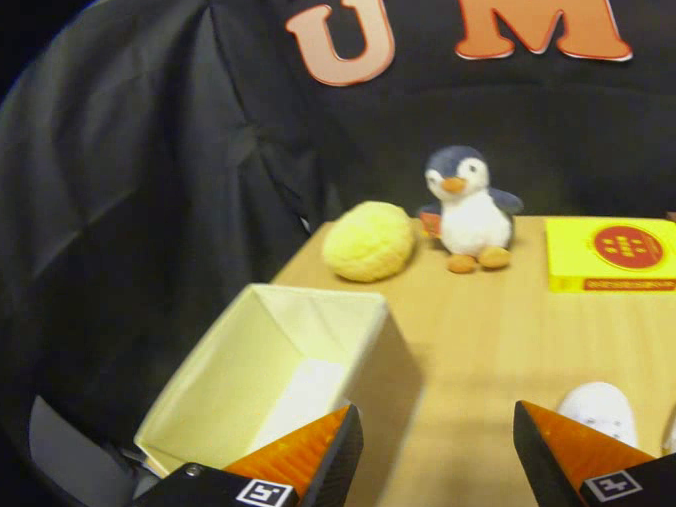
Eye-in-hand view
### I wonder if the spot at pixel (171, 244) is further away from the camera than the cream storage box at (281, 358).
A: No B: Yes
B

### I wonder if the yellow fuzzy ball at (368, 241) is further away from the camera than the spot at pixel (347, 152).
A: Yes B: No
B

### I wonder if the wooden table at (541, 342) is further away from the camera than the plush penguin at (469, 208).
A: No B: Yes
A

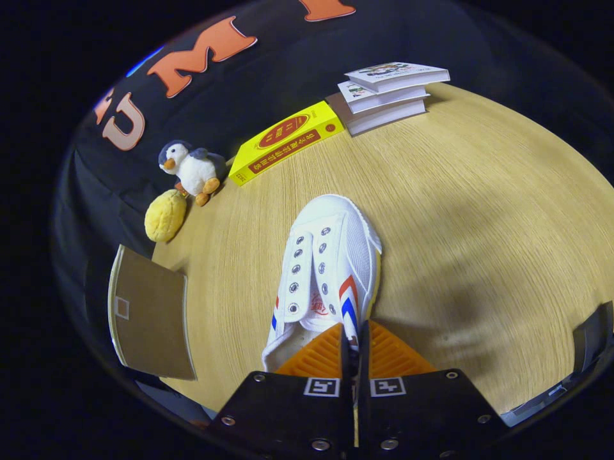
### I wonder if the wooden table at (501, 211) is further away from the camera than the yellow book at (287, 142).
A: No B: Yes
A

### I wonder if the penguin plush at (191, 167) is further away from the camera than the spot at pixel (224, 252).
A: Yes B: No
A

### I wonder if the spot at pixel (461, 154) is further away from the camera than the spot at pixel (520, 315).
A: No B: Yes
B

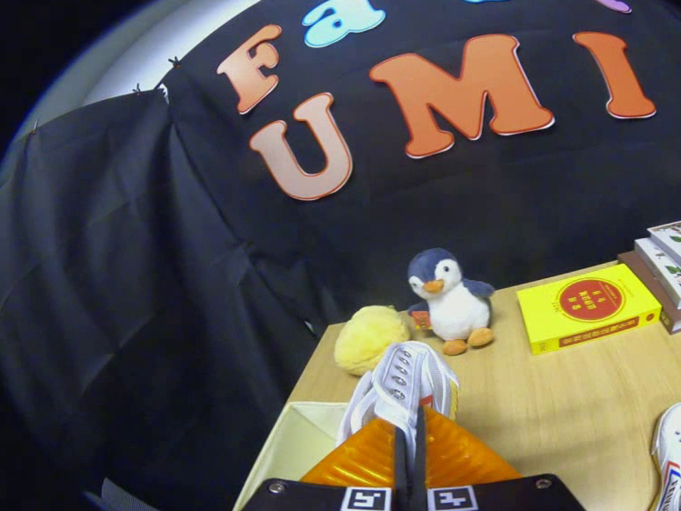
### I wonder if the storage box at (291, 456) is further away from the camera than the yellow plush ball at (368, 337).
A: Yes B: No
B

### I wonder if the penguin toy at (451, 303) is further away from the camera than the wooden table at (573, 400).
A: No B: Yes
B

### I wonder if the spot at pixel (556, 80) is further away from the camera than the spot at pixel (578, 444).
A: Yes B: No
A

